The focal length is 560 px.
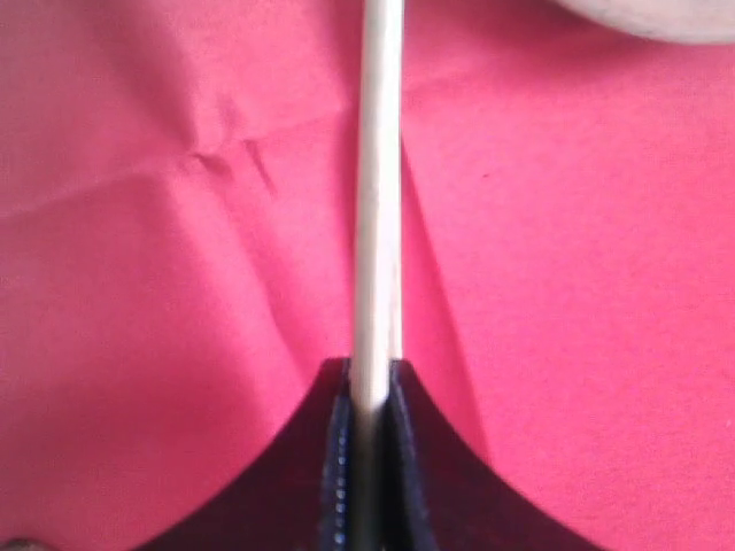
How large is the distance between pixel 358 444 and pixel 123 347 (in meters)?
0.09

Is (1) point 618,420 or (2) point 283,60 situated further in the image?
(1) point 618,420

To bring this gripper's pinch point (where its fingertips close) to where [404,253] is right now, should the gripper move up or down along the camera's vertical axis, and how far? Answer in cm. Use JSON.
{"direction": "up", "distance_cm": 3.1}

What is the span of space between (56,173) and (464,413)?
0.13 m

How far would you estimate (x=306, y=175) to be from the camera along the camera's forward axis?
14.8cm

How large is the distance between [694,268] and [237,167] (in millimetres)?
129

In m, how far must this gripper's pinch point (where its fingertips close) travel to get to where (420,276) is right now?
0.04

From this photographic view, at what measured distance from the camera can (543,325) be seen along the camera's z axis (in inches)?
6.31

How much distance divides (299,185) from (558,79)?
0.07 m

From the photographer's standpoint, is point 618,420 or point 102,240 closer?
point 102,240

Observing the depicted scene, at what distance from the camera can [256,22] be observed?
139 mm

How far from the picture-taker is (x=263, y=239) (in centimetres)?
15.0

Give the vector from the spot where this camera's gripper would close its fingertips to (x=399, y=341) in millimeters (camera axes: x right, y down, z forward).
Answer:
(8, -7, 35)

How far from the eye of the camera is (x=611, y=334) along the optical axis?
0.532 ft

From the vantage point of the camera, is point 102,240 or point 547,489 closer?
point 102,240

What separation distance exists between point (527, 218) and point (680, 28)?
0.186 ft

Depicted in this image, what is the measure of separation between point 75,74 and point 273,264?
67 millimetres

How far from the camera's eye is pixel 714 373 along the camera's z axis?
6.57 inches

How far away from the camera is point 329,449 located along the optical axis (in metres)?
0.08

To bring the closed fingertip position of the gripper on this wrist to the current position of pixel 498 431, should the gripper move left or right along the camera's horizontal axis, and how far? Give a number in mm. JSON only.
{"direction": "right", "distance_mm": 37}

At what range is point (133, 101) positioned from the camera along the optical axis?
0.14 meters

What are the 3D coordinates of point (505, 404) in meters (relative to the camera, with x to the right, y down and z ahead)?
(0.041, 0.045, 0.164)

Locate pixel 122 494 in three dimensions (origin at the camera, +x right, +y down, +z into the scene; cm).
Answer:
(-6.9, 7.0, 16.3)

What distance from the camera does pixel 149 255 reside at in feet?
0.48

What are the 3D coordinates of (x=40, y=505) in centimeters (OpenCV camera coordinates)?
(-9.2, 7.3, 16.2)
